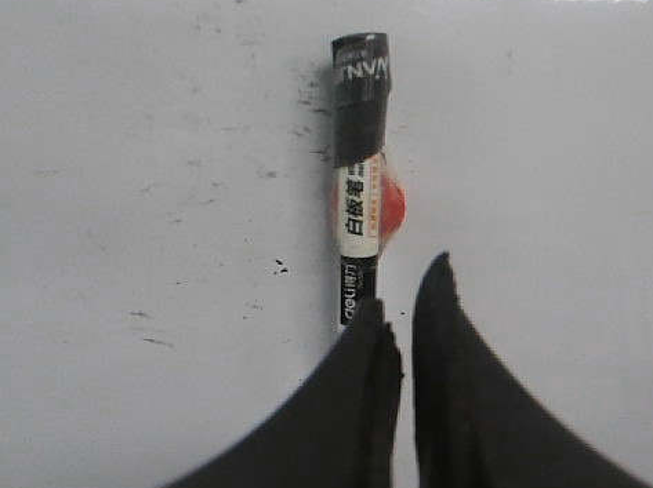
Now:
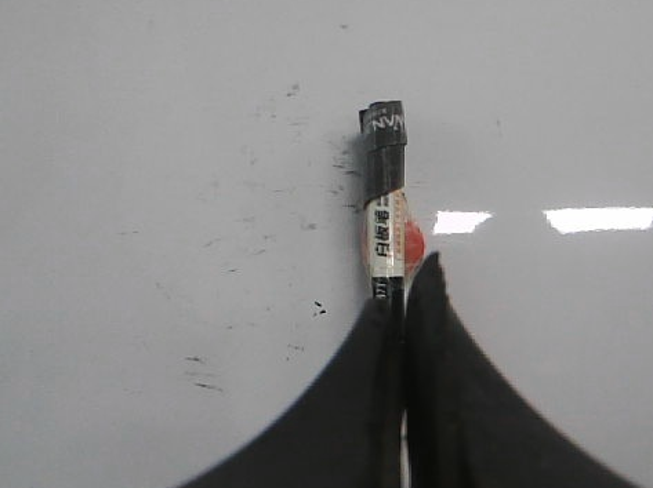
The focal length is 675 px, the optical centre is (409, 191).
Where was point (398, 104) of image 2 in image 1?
[382, 39]
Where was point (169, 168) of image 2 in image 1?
[87, 94]
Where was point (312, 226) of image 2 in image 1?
[271, 174]
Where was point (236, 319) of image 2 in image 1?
[184, 274]
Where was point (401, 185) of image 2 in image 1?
[380, 146]
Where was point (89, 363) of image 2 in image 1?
[18, 314]
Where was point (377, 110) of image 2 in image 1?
[355, 52]
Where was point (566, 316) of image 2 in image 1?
[560, 285]
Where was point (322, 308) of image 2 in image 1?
[283, 266]
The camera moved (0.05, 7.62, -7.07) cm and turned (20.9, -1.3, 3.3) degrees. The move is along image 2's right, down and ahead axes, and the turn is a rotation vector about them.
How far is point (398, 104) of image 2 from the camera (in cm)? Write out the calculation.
Match in image 1: (382, 39)
Lens distortion: small
Corrected for the turn = (382, 39) rotated by (-20.9, 1.3, -3.3) degrees = (396, 290)
Parallax in y = 290 - 104 = 186 px
Pixels from centre = 290 - 191 = 99 px
Depth = (focal length * move down - pixels from centre * move ahead) / parallax = (675 * 7.62 - 99 * (-7.07)) / 186 = (5143.5 - (-699.93)) / 186 = 5843.43 / 186 = 31.4 cm
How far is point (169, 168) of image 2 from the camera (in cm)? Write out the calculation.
Match in image 1: (87, 94)
Lens distortion: small
Corrected for the turn = (87, 94) rotated by (-20.9, 1.3, -3.3) degrees = (102, 362)
Parallax in y = 362 - 168 = 194 px
Pixels from centre = 362 - 191 = 171 px
Depth = (focal length * move down - pixels from centre * move ahead) / parallax = (675 * 7.62 - 171 * (-7.07)) / 194 = (5143.5 - (-1208.97)) / 194 = 6352.47 / 194 = 32.7 cm
